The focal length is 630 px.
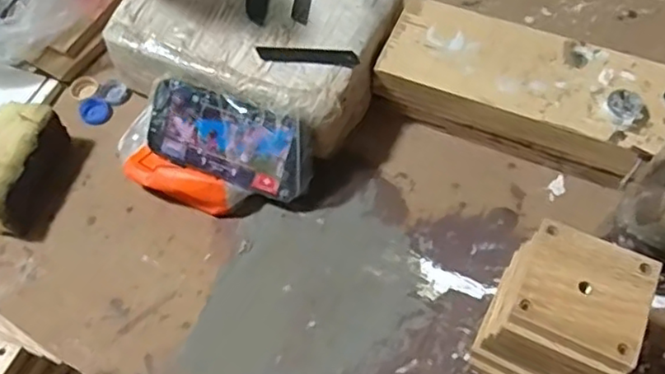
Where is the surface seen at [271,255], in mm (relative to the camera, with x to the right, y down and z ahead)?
(-60, 67, 619)

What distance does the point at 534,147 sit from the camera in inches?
24.96

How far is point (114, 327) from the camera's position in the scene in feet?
1.898

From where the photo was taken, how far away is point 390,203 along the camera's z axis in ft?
2.110

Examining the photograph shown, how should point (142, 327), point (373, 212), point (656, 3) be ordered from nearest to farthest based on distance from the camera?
point (142, 327) → point (373, 212) → point (656, 3)

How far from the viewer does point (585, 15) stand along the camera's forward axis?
752 millimetres

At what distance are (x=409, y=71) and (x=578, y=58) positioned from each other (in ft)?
0.542

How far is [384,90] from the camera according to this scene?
659mm

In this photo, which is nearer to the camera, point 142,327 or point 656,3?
point 142,327

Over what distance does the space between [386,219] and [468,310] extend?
11.7 cm

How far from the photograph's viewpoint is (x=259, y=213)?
2.094ft

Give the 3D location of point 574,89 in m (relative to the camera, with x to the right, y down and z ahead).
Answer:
(0.231, -0.094, 0.610)

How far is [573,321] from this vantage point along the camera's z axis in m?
0.439

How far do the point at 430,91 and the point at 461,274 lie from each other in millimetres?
184

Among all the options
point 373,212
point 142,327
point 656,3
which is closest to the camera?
point 142,327

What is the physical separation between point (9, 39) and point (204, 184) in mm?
305

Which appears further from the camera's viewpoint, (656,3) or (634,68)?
(656,3)

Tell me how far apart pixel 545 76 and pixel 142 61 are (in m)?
0.409

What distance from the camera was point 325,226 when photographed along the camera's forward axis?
634 millimetres

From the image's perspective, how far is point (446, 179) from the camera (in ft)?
2.156

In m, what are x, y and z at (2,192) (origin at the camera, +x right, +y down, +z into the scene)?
(-0.317, 0.005, 0.591)

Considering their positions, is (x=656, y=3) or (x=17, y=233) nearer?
(x=17, y=233)

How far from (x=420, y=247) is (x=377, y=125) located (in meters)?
0.148
